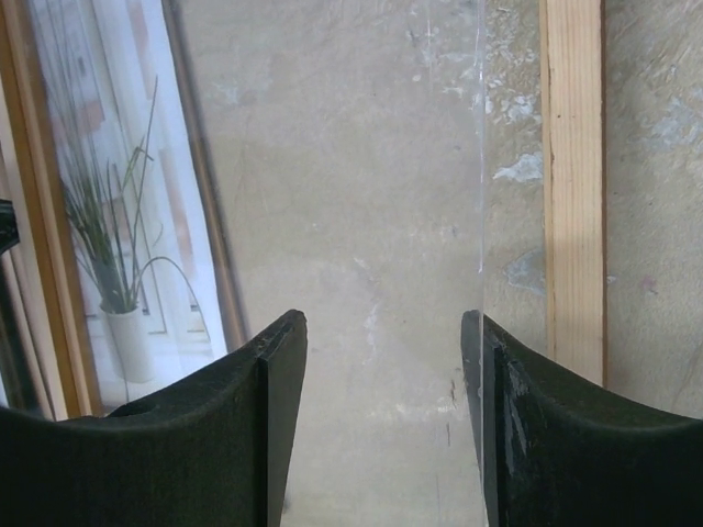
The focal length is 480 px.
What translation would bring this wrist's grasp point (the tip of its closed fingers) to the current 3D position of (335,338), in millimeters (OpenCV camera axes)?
(-17, 18, 76)

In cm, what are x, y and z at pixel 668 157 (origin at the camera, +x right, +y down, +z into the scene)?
(10.0, -3.3, 14.2)

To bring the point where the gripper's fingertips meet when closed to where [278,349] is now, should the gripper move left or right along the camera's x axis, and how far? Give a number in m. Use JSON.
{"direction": "left", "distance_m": 0.027}

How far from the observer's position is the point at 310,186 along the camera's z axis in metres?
0.22

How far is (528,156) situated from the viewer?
16.5cm

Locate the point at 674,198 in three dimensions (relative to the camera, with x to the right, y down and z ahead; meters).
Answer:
(0.102, -0.021, 0.143)

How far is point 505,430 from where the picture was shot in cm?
9.3

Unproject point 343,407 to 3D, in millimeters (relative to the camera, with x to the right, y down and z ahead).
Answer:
(-4, 69, 229)

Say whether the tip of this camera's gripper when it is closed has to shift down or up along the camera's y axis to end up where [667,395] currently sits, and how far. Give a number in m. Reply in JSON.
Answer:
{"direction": "down", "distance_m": 0.027}

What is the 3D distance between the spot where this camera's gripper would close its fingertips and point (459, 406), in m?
0.07

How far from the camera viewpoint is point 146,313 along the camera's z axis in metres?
0.29

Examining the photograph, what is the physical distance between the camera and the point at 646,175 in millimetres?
146

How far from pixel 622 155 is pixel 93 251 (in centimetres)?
30.0

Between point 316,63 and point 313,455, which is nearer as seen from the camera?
point 316,63

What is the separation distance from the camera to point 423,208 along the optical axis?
0.623 ft

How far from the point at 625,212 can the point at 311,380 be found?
0.16m

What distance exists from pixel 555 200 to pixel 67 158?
29.2cm

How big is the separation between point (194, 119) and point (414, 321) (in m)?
0.15

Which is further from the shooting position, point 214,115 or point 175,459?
point 214,115

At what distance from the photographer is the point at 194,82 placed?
0.25 m

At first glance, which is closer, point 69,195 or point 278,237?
point 278,237

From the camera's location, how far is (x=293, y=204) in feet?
0.74

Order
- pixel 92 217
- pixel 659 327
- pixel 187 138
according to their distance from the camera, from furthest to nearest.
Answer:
pixel 92 217 > pixel 187 138 > pixel 659 327

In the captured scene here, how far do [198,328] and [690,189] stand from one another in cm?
23.6

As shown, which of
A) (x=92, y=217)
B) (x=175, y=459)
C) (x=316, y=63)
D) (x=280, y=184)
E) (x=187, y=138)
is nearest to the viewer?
(x=175, y=459)

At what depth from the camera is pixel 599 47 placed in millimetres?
148

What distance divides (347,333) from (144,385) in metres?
0.16
